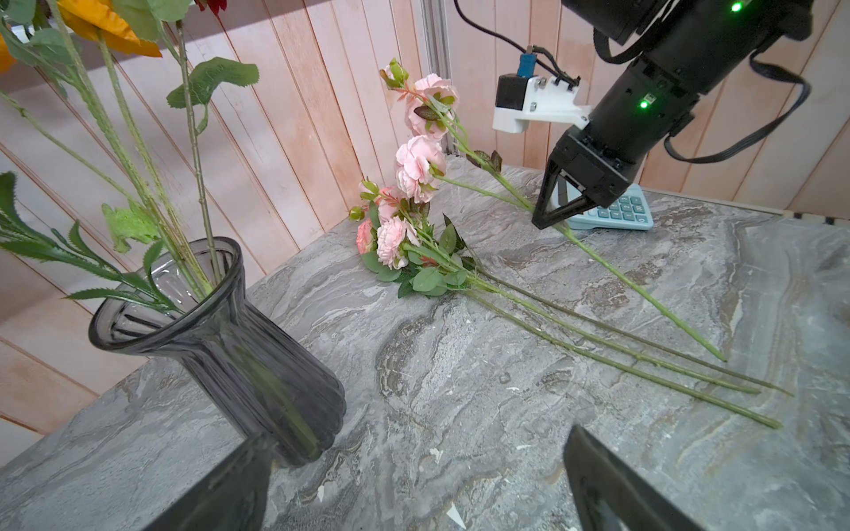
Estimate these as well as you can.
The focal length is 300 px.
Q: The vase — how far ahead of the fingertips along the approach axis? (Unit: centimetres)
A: Looks like 8.4 centimeters.
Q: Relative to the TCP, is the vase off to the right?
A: No
